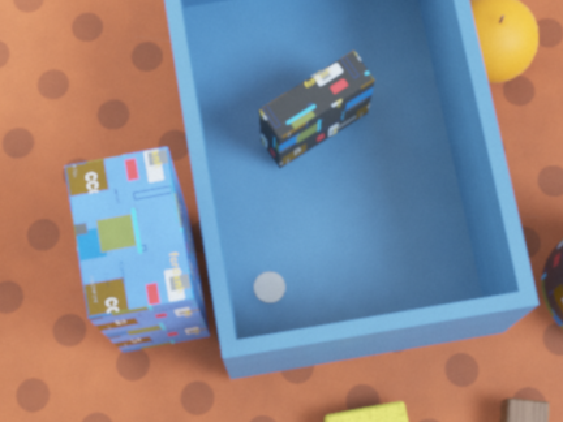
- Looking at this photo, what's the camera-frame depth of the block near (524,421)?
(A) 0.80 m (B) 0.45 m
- (A)
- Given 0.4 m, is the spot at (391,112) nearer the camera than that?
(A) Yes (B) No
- (B)
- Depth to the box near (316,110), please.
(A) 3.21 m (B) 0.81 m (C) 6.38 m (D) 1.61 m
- (B)
